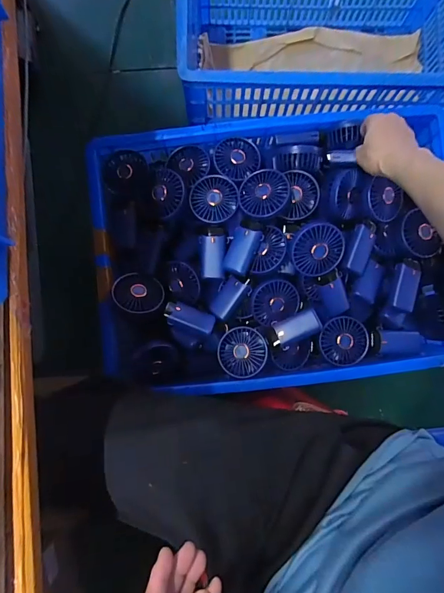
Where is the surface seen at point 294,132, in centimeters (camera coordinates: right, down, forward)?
(13.7, -31.3, 71.0)

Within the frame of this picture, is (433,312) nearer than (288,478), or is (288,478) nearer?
(288,478)

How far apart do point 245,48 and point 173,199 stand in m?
0.737

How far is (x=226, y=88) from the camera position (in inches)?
29.06

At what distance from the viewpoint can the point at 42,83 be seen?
41.43 inches

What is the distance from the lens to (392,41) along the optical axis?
109.0 cm

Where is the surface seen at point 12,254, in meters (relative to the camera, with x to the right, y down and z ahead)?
(-0.168, -0.034, 0.299)

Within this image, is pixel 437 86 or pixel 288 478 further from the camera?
pixel 437 86

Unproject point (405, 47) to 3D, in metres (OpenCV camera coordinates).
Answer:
(0.537, -0.729, 1.091)

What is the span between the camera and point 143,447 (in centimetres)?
40.1

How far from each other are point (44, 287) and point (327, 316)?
823 mm

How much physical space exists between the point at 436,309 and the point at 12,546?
70.2cm

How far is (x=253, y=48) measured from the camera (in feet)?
3.619

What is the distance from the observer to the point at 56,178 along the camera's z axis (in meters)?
1.090

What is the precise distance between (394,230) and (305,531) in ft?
1.722

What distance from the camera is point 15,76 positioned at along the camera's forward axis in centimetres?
32.3

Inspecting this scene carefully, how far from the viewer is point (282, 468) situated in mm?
388

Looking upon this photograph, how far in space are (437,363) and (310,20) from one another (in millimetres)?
1072

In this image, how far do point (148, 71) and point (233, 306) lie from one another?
92.4cm

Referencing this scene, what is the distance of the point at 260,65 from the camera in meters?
1.117

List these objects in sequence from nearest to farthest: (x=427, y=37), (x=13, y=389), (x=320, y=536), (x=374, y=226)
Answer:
(x=13, y=389)
(x=320, y=536)
(x=374, y=226)
(x=427, y=37)

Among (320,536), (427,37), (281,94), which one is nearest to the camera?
(320,536)

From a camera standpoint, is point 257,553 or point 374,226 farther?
point 374,226
